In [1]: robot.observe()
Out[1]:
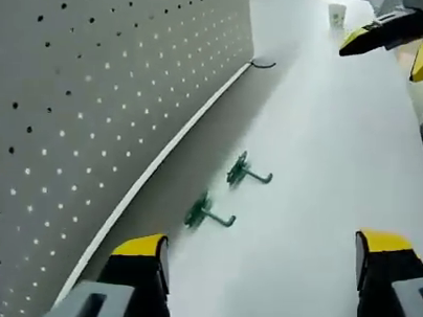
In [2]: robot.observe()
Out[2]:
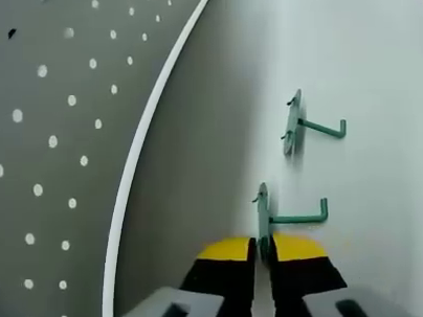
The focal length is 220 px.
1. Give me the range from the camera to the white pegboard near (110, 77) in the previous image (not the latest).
21 centimetres
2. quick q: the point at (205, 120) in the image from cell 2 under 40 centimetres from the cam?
yes
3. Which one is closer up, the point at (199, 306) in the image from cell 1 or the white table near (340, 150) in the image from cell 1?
the point at (199, 306) in the image from cell 1
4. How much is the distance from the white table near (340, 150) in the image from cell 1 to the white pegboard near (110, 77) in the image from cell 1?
29 centimetres
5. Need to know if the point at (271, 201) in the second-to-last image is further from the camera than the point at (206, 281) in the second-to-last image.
yes
